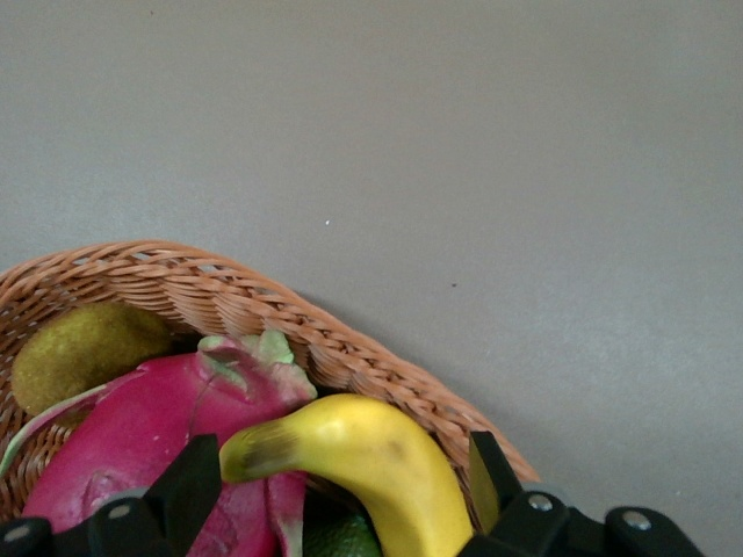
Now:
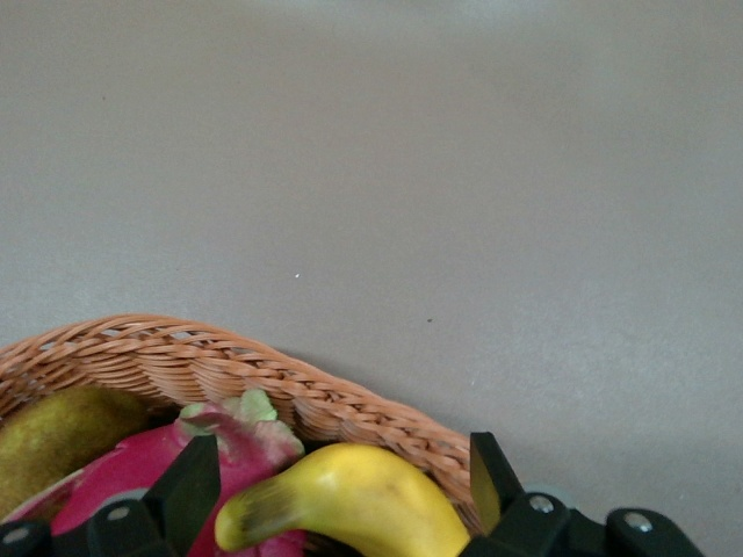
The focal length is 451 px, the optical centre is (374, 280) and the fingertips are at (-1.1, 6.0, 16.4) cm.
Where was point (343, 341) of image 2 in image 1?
[364, 294]
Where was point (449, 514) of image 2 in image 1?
[447, 476]
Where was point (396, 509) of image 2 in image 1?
[394, 465]
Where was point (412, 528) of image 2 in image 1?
[408, 484]
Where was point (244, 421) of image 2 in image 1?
[261, 361]
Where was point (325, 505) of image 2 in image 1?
[326, 452]
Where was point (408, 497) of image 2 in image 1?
[408, 455]
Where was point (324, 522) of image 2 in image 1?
[324, 468]
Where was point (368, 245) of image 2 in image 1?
[402, 200]
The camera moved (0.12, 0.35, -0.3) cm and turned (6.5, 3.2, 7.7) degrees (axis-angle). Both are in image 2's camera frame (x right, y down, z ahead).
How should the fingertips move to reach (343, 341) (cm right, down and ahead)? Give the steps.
In image 1: (364, 294)
Lens distortion: small
Without the rotation = (364, 294) rotated by (-6.5, -3.2, -7.7) degrees = (344, 349)
Disparity in y = 349 − 341 = 8 px, too small to triangulate
Estimated depth ≈ 26.8 cm
Right of the camera = (x − centre x) × depth / focal length = (343 − 374) × 26.8 / 451 = -1.8 cm
Down from the camera = (y − centre y) × depth / focal length = (341 − 280) × 26.8 / 451 = 3.6 cm
Offset = (right, down, depth) − fingertips = (-1.8, 3.6, 26.8) − (-1.1, 6.0, 16.4) = (-0.7, -2.4, 10.4) cm
Between the fingers? no
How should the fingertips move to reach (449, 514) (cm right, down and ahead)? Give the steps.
In image 1: (447, 476)
Lens distortion: small
Without the rotation = (447, 476) rotated by (-6.5, -3.2, -7.7) degrees = (455, 527)
Disparity in y = 527 − 514 = 13 px
Pixels from centre = 527 − 280 = 247 px
Depth = (focal length × move down − pixels from centre × move ahead) / disparity = (451 × 0.35 − 247 × (-0.3)) / 13 = (157.85 − (-74.1)) / 13 = 231.95 / 13 = 17.8 cm
Right of the camera ≈ 3.0 cm
Down from the camera ≈ 9.4 cm
Offset = (right, down, depth) − fingertips = (3.0, 9.4, 17.8) − (-1.1, 6.0, 16.4) = (4.1, 3.4, 1.4) cm
Between the fingers? no
